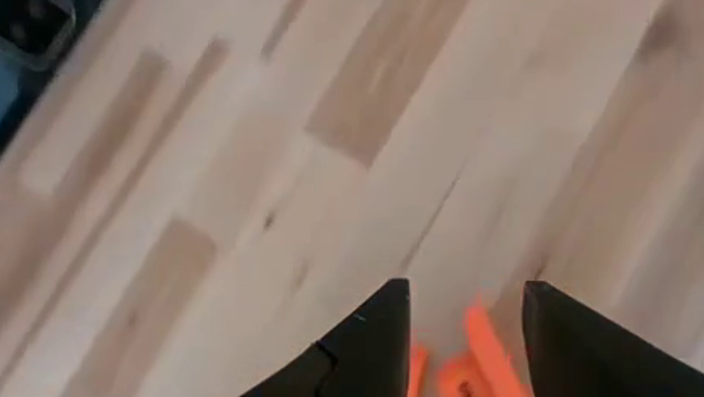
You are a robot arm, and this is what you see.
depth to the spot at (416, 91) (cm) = 26.7
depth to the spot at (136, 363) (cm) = 28.6
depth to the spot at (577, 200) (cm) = 22.2
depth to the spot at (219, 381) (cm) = 26.5
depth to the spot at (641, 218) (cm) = 21.0
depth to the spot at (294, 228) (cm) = 27.2
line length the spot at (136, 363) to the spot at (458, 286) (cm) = 17.5
